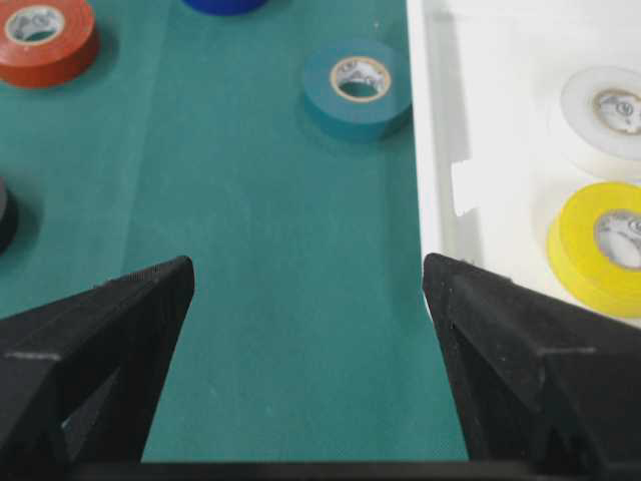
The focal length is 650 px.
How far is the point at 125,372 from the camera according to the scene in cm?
12.7

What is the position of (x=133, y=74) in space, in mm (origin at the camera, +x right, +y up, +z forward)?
(-114, 110, 408)

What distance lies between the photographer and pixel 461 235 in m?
0.356

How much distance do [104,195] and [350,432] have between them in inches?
7.31

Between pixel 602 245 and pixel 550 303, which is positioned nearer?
pixel 550 303

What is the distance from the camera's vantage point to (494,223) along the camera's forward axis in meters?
0.362

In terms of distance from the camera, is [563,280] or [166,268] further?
[563,280]

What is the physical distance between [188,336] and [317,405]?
2.86 inches

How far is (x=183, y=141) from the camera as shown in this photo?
383 millimetres

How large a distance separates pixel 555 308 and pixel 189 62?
35.3 centimetres

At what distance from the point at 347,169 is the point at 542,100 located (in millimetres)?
137

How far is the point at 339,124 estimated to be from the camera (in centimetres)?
37.8

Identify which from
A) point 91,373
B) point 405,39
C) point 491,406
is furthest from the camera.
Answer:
point 405,39

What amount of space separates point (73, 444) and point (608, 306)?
0.934 feet

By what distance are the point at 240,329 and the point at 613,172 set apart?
23.0 centimetres

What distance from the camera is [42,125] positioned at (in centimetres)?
38.4

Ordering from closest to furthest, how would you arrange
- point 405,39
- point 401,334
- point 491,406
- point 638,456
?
point 638,456 → point 491,406 → point 401,334 → point 405,39

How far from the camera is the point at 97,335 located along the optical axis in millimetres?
103

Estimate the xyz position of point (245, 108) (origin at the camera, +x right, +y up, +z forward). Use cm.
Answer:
(-4.3, 8.6, 39.8)

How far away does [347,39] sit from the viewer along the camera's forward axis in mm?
413

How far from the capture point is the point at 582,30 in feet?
1.457

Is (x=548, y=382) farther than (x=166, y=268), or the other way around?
(x=166, y=268)

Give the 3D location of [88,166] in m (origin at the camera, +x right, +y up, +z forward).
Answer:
(-0.130, 0.047, 0.371)
